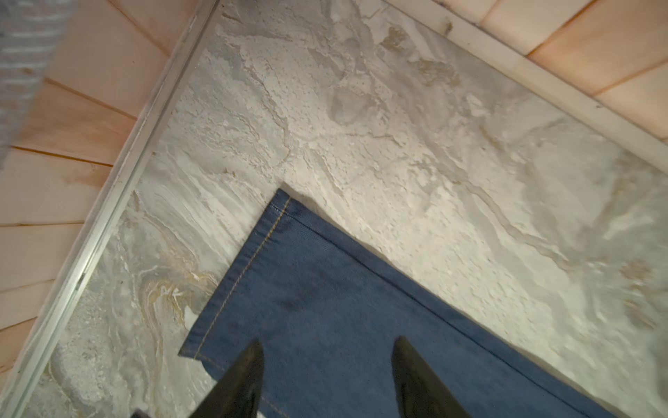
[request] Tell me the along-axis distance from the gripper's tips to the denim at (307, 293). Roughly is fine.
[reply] 0.09 m
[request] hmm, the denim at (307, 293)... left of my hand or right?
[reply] Left
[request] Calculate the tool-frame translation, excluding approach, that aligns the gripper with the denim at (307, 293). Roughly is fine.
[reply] 0.02 m to the left; 0.06 m down
